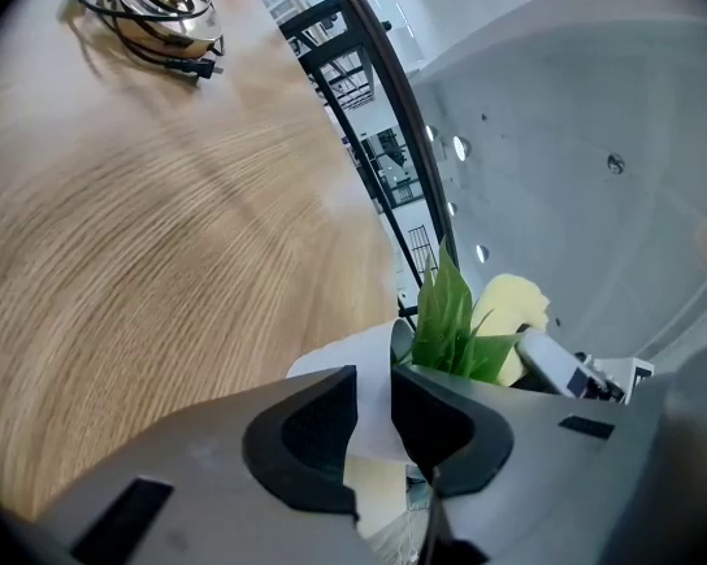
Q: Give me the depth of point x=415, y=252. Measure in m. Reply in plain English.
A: Seen from the camera, point x=415, y=252 lies at a depth of 7.081 meters.
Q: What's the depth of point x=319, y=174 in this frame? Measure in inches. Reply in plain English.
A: The distance between the lens and point x=319, y=174 is 12.0 inches.
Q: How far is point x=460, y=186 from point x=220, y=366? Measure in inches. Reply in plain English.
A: Straight-line distance, point x=460, y=186 to point x=220, y=366: 290.3 inches.
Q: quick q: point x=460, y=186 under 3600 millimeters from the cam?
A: no
